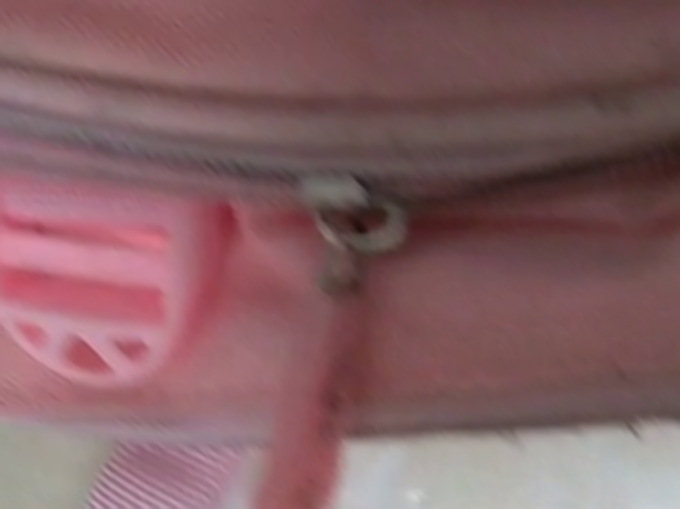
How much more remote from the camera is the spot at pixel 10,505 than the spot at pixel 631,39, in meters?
Roughly 0.103m

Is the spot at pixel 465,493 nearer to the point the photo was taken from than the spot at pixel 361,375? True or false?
False

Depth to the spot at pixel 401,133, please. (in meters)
Roughly 0.098m

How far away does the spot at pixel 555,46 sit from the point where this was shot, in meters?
Roughly 0.092m

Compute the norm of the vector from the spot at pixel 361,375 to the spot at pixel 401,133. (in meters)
Roughly 0.029m

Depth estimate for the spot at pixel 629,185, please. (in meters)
Roughly 0.100m

